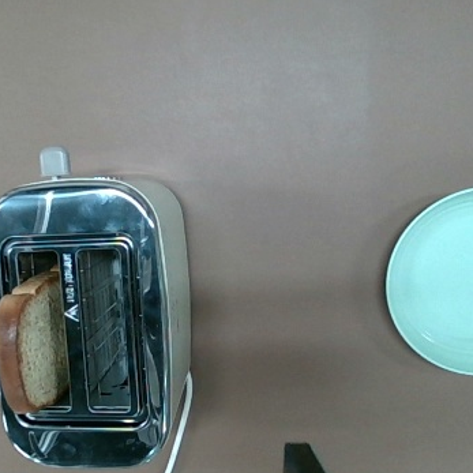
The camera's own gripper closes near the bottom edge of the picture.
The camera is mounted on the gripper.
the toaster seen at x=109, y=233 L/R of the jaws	left
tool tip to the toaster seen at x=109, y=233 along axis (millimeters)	262
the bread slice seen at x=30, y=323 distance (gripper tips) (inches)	10.7
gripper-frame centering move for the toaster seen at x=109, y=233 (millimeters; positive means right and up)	[-33, 56]
